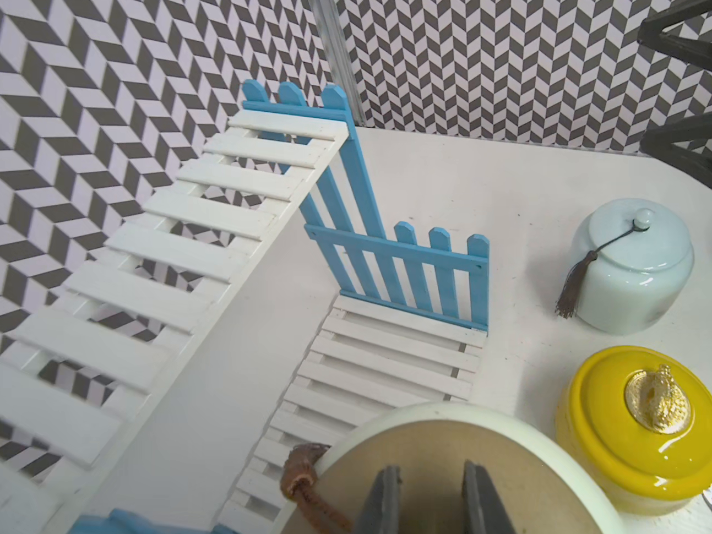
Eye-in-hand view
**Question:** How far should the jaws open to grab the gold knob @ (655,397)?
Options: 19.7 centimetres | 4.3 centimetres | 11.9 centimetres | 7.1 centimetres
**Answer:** 4.3 centimetres

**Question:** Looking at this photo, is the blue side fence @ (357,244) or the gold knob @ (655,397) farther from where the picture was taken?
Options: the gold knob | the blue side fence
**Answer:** the blue side fence

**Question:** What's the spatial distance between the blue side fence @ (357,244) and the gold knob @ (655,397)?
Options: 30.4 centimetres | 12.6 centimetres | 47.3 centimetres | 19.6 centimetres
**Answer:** 30.4 centimetres

